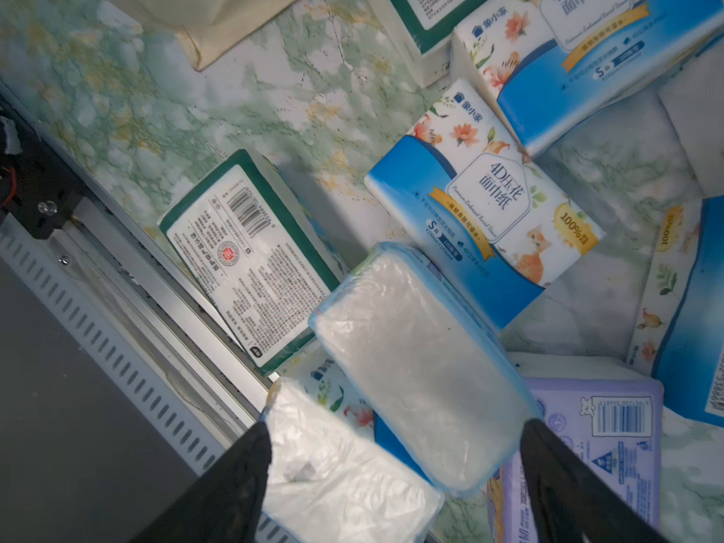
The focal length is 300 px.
- more distant: the tabletop near 265,94 or the white-faced tissue pack near 416,366: The tabletop
- the spot at pixel 354,335 compared to the spot at pixel 203,370, nearer: The spot at pixel 354,335
- the spot at pixel 561,399 or the spot at pixel 384,249 farther away: The spot at pixel 561,399
